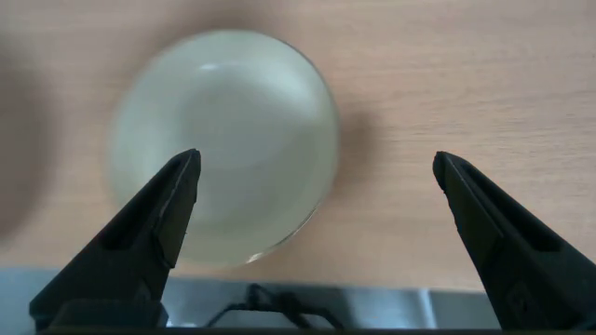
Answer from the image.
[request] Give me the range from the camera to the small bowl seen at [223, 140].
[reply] 0.212 m
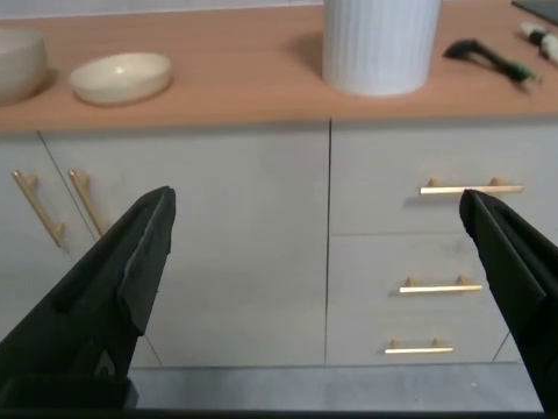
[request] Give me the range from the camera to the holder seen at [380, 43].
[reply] 0.418 m
